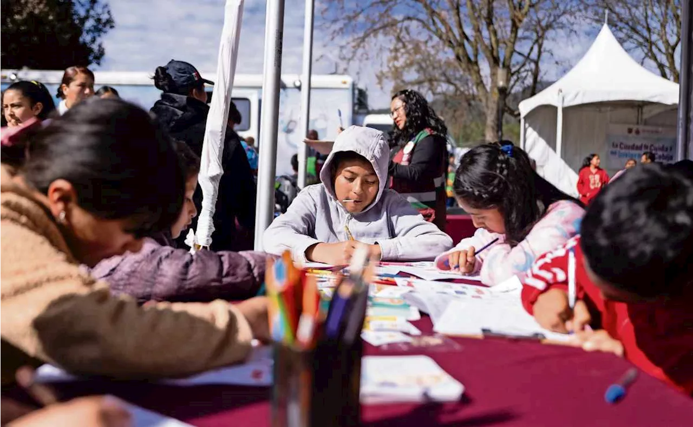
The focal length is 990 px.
the person in black cap at pixel (191, 130) / the child in purple puffy jacket at pixel (183, 265) distance (cm)	151
the child in purple puffy jacket at pixel (183, 265) depth from viewpoint (cm)	207
camera range to the person in black cap at pixel (191, 130) (cm)	351
farther one between the child holding pencil at pixel (354, 211) and the surface at (50, 269)	child holding pencil at pixel (354, 211)
shallower of the surface at (104, 324) and the surface at (354, 168)	surface at (104, 324)
the surface at (458, 263) z-depth (cm)	263
the surface at (354, 168) to the child holding pencil at pixel (354, 211) straight line (cm)	13
